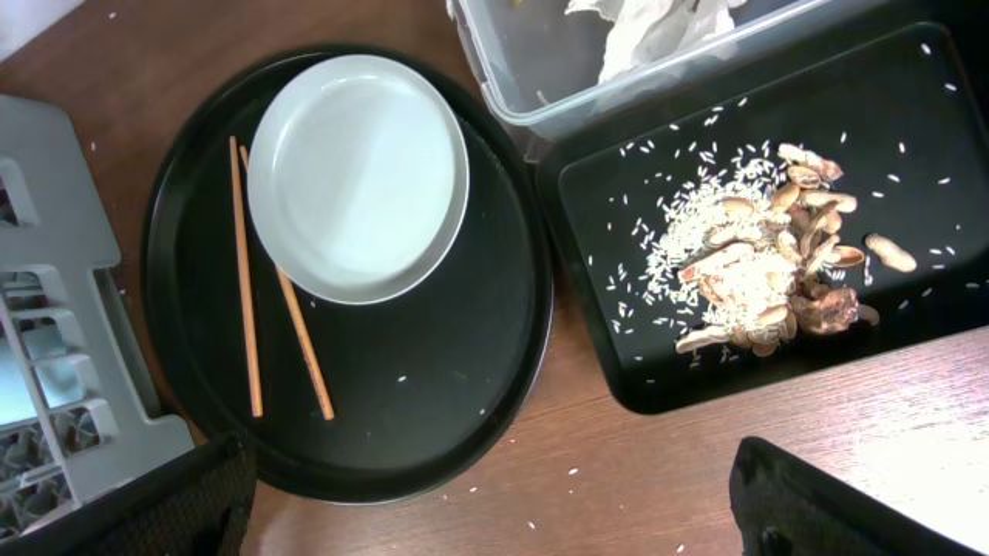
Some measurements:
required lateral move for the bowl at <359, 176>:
Left
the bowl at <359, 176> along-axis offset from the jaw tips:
12.8 inches
